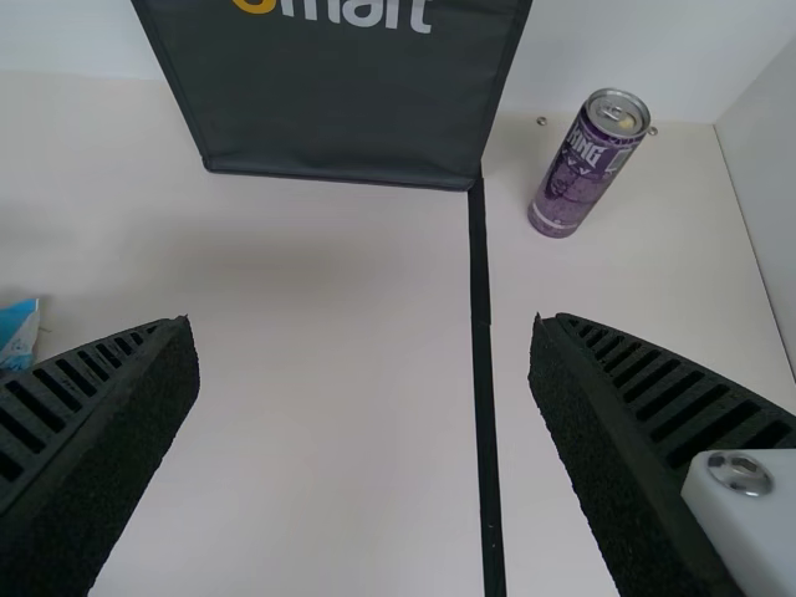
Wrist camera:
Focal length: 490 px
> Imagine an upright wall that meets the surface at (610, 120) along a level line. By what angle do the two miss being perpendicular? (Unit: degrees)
2 deg
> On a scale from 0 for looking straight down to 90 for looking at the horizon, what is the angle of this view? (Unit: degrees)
25 deg
